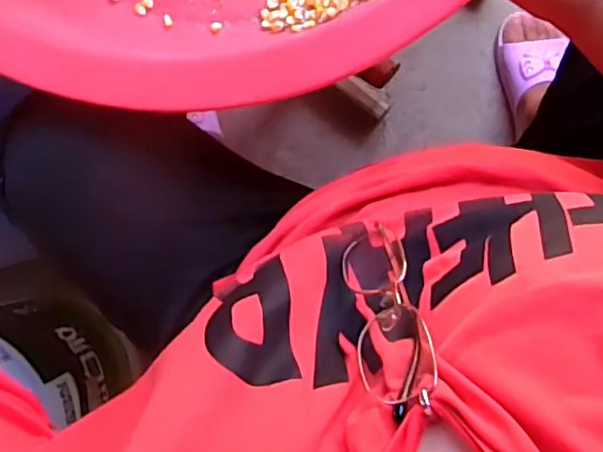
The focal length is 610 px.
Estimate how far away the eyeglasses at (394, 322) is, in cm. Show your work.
Edges: (370, 228), (404, 419)
Actual size ≈ 10.2 cm
Size in pixels = √((404 - 370)² + (419 - 228)²) = 194 px
Depth = focal length · actual size / size in pixels = 610 · 10.2 / 194 = 32.1 cm
